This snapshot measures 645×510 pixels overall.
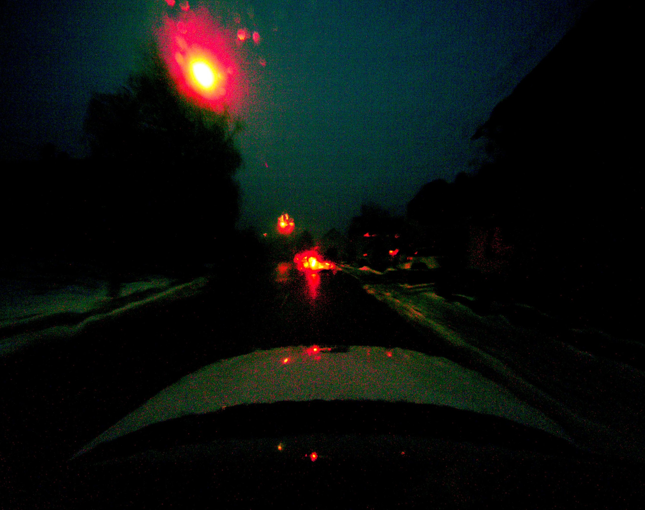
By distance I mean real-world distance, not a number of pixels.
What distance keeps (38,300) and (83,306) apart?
1104 millimetres

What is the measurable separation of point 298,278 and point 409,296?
27.6 feet

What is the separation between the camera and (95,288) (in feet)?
27.6

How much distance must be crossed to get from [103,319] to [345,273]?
14.9 meters

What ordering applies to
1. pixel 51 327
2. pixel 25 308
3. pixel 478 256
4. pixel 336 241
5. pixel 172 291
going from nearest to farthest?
1. pixel 51 327
2. pixel 25 308
3. pixel 172 291
4. pixel 478 256
5. pixel 336 241

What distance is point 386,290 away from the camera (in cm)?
1009

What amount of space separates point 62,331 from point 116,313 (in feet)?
4.20

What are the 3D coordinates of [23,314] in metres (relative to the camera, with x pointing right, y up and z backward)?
(-6.64, -1.31, -5.28)

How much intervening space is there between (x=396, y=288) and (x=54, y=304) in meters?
11.4

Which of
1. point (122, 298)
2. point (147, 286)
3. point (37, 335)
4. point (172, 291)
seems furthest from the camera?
point (147, 286)

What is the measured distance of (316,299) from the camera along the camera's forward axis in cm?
826

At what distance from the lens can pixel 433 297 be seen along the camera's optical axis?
805 cm

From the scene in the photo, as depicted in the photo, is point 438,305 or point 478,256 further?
point 478,256

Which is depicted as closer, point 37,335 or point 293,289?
point 37,335

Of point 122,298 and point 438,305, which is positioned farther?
point 122,298

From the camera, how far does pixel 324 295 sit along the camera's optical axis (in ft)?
30.0

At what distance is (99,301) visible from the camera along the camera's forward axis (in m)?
7.16

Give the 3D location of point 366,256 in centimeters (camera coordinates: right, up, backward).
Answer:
(694, -58, -4189)

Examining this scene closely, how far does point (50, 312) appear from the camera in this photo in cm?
571

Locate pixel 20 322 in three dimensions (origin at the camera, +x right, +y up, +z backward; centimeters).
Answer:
(-639, -141, -503)

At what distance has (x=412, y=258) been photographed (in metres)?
12.9

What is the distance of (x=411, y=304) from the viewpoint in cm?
678

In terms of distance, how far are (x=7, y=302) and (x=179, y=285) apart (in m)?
5.19
